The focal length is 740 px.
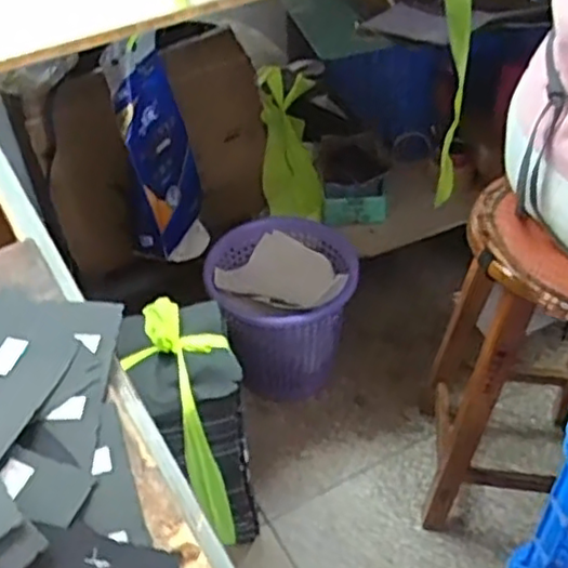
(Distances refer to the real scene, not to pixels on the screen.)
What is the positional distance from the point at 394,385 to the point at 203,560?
1135mm

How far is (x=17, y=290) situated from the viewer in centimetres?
65.9

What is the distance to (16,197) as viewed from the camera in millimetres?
782

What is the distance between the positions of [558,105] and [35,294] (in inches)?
23.03

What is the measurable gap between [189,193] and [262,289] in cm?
27.8

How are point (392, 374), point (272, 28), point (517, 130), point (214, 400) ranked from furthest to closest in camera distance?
point (272, 28) > point (392, 374) > point (214, 400) > point (517, 130)

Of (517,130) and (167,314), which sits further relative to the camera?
(167,314)

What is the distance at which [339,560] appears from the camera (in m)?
1.282

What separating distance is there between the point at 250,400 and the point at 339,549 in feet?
1.203

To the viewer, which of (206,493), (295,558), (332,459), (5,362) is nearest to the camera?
(5,362)

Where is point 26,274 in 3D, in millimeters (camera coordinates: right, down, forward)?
(-242, -9, 675)

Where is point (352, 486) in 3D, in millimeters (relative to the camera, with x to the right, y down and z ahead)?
(126, 378, 1374)

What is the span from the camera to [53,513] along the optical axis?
471 mm

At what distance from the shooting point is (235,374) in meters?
1.029

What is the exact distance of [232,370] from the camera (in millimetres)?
1036

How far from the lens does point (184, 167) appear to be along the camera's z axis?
4.961ft

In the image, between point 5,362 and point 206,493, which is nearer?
point 5,362

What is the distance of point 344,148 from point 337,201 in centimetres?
17.5

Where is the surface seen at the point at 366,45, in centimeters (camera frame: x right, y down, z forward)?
(17.2, -50.4, 159.3)

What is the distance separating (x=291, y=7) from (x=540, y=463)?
3.806 feet

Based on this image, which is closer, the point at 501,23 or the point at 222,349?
the point at 222,349

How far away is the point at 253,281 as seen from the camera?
141.6 centimetres

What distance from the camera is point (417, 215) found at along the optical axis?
1.602m
